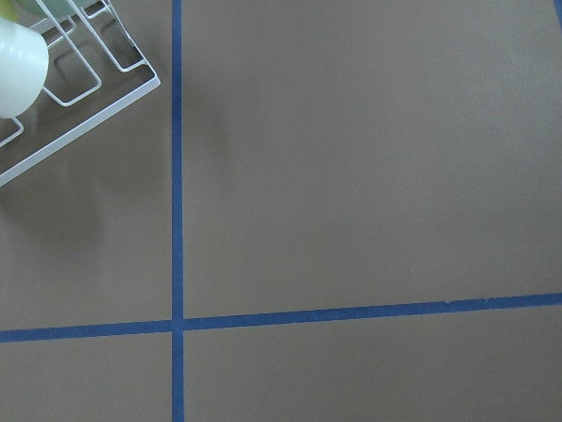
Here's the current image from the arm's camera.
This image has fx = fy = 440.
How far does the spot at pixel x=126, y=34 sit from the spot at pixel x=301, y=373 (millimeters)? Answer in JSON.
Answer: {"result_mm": 372}
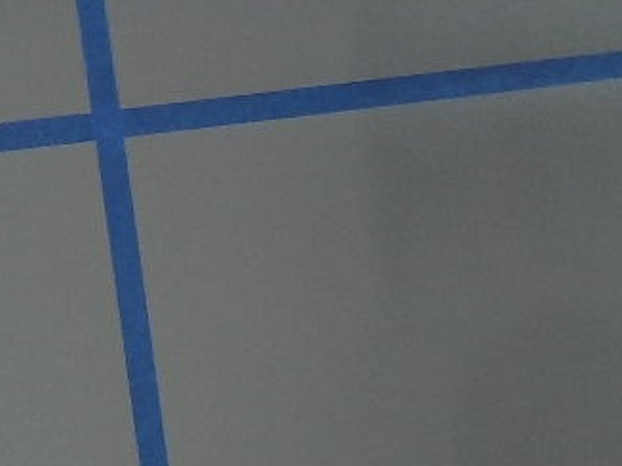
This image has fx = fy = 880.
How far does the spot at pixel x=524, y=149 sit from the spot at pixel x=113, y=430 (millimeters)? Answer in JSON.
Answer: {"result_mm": 177}
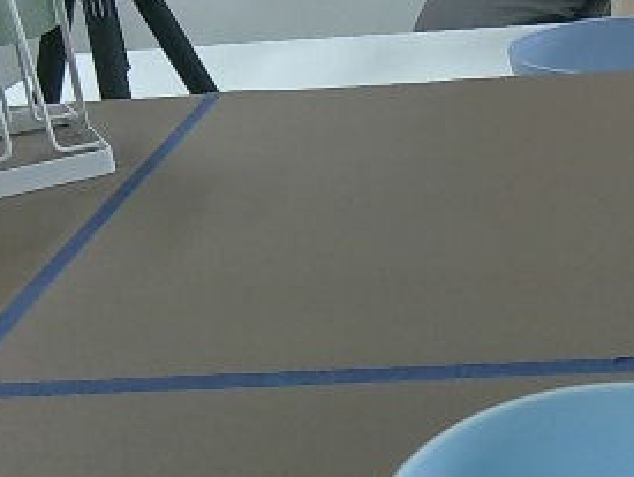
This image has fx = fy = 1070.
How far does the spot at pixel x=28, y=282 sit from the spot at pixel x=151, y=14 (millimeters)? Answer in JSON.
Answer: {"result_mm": 500}
